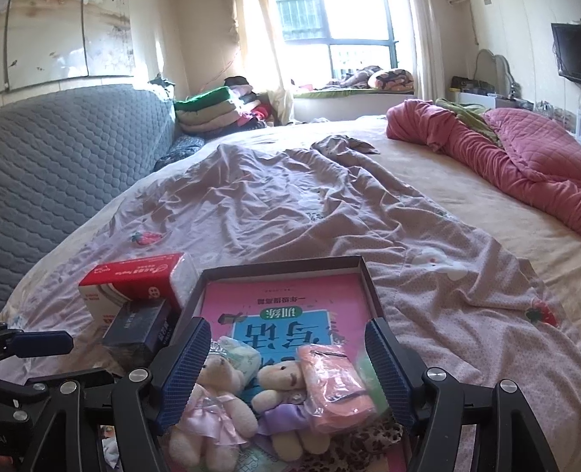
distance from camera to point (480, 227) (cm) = 42.0
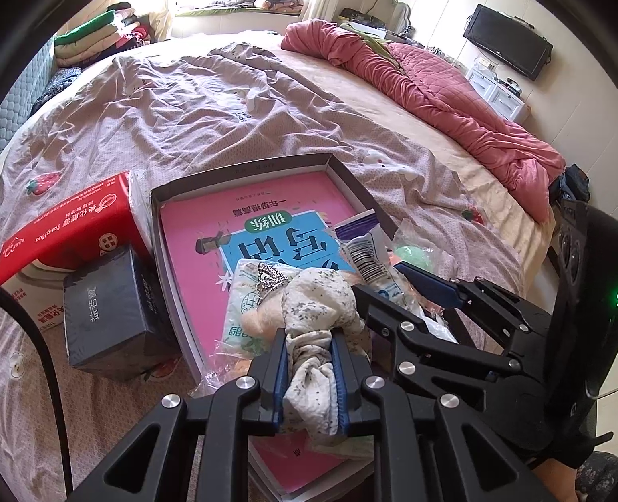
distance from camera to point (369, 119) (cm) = 41.6
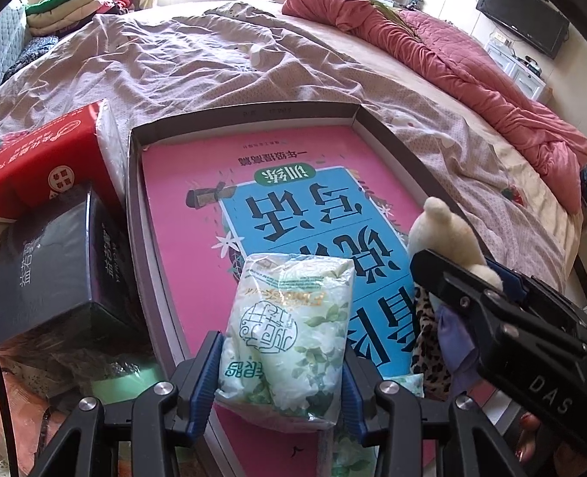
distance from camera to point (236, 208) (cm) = 17.5
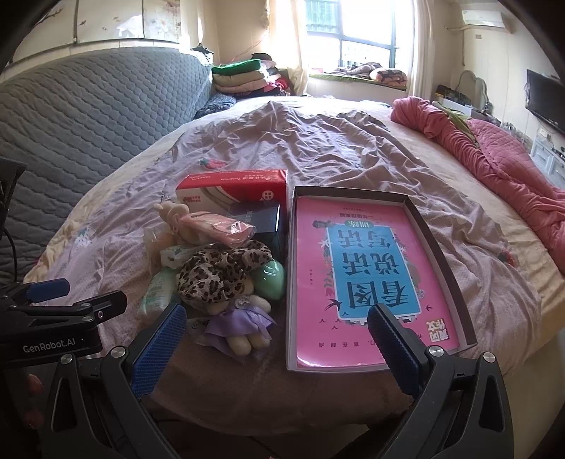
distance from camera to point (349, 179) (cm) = 41.9
